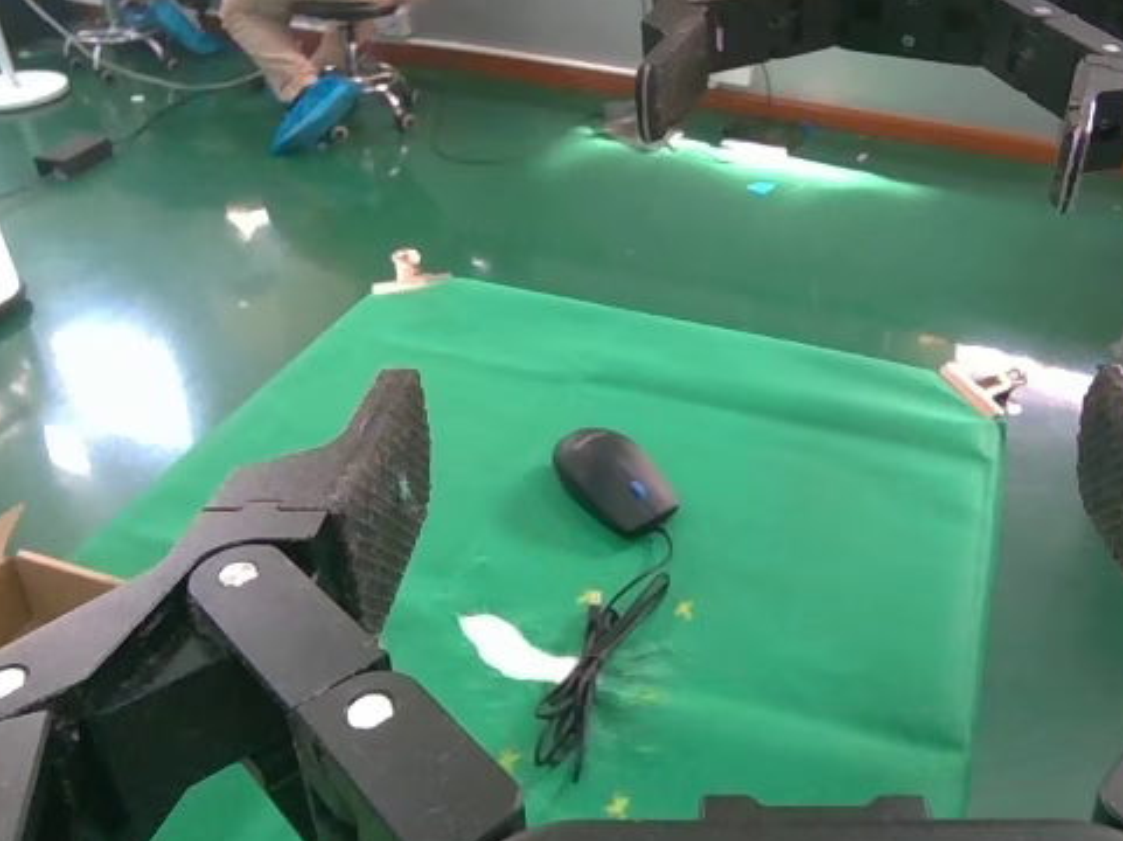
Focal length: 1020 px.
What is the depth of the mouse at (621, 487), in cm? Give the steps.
Real span ≈ 9.4 cm
Edge pixels: (569, 435), (660, 526)
Apparent span = √((660 − 569)² + (526 − 435)²) = 129 px
Depth = focal length × real span ÷ apparent span = 1020 × 9.4 ÷ 129 = 74.3 cm
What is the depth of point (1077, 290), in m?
2.208
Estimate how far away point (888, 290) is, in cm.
217.0
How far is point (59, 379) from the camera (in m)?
1.788
